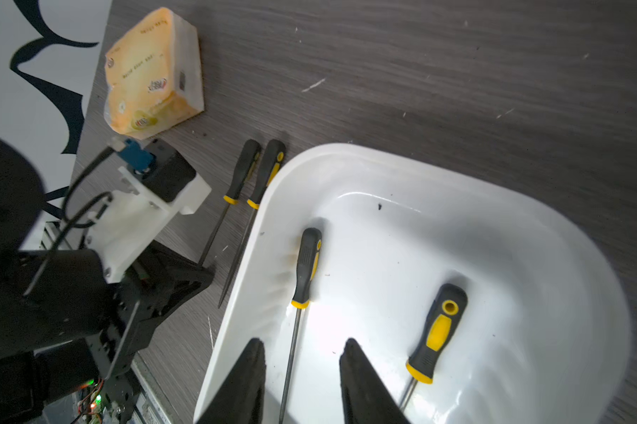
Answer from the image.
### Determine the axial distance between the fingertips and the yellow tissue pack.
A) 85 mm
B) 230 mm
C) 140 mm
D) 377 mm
B

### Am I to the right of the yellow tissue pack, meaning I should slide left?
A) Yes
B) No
A

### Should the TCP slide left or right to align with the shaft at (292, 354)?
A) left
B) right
A

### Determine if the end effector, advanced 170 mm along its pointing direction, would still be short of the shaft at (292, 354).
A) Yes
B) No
B

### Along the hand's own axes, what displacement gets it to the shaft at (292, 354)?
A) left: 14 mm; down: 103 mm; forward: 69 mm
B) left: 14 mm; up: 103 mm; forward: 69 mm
A

